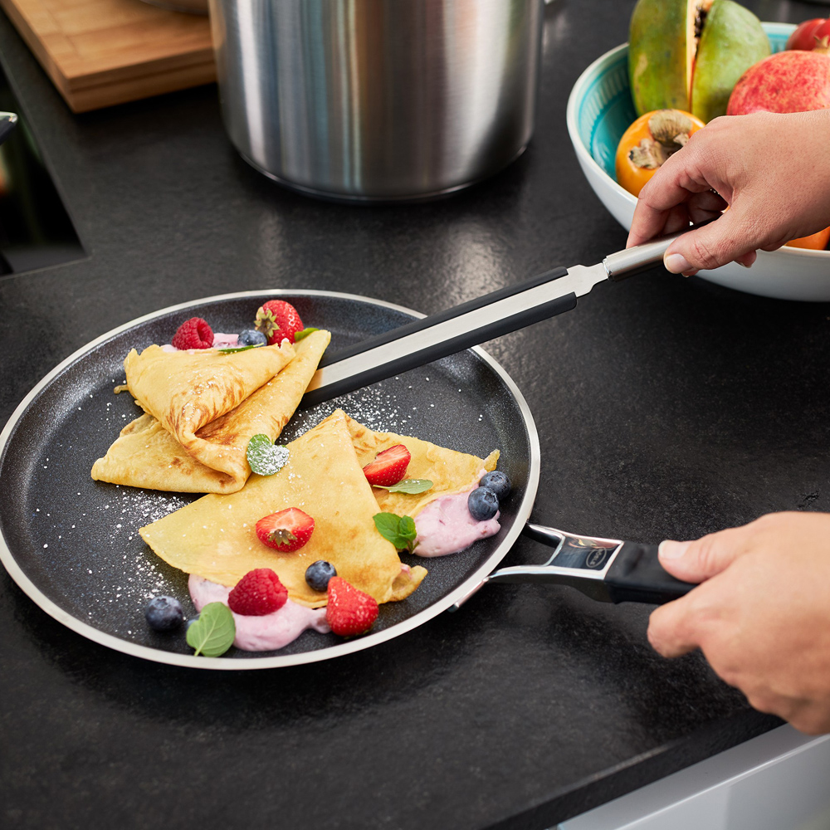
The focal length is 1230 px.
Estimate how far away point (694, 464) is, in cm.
71.8
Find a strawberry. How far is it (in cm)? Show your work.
Position in the image: (285, 529)
Edges: (256, 534), (313, 524)
Size in the image = √((313 − 256)² + (534 − 524)²) = 58 px
Physical size ≈ 3.0 cm
Distance from the camera = focal length × physical size ÷ size in the image = 1230 × 3.0 ÷ 58 = 63.6 cm
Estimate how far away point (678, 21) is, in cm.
84.3
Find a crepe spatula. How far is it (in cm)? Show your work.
Position in the image: (474, 321)
Edges: (305, 394), (690, 228)
Size in the image = √((690 − 305)² + (394 − 228)²) = 419 px
Physical size ≈ 24.0 cm
Distance from the camera = focal length × physical size ÷ size in the image = 1230 × 24.0 ÷ 419 = 70.5 cm
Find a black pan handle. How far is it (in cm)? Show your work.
Position in the image: (598, 568)
Edges: (493, 572), (694, 585)
Size in the image = √((694 − 493)² + (585 − 572)²) = 201 px
Physical size ≈ 9.7 cm
Distance from the camera = focal length × physical size ÷ size in the image = 1230 × 9.7 ÷ 201 = 59.4 cm
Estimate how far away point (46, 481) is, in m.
0.683
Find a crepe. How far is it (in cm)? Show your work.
Position in the image: (311, 491)
Edges: (139, 531), (373, 521)
Size in the image = √((373 − 139)² + (531 − 521)²) = 234 px
Physical size ≈ 12.4 cm
Distance from the camera = focal length × physical size ÷ size in the image = 1230 × 12.4 ÷ 234 = 65.2 cm
